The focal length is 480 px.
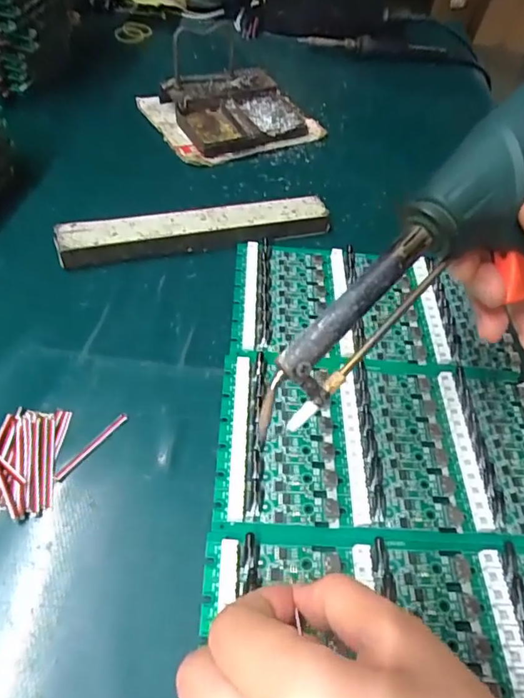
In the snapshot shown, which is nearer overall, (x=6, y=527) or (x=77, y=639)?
(x=77, y=639)

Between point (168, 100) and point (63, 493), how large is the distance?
0.380m

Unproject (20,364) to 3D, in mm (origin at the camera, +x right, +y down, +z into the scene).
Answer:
(-143, 9, 281)

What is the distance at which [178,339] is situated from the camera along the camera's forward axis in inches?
11.92

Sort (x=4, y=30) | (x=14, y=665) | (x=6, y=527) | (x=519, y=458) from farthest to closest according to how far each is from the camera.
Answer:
(x=4, y=30) → (x=519, y=458) → (x=6, y=527) → (x=14, y=665)

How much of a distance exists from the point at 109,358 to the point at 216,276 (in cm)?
9.8

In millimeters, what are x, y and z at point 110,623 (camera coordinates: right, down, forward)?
(-66, 120, 208)

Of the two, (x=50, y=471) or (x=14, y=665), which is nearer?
(x=14, y=665)

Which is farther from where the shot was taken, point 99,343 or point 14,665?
point 99,343

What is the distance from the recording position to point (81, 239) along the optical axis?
0.323 meters

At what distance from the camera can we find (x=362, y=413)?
276mm

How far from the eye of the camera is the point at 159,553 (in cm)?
22.8

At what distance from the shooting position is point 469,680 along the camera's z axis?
0.147 metres

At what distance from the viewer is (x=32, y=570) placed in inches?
8.50

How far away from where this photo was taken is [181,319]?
0.311 metres

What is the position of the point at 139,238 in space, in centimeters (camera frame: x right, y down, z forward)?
(-8.5, -7.7, 33.1)

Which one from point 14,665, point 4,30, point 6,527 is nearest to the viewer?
point 14,665

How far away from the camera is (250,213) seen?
359mm

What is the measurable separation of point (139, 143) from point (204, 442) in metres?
0.301

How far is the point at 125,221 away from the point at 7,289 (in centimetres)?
9.1

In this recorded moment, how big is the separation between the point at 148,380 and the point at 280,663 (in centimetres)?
17.5

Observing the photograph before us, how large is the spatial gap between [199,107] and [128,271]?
0.208 metres

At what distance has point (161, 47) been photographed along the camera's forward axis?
1.822 ft
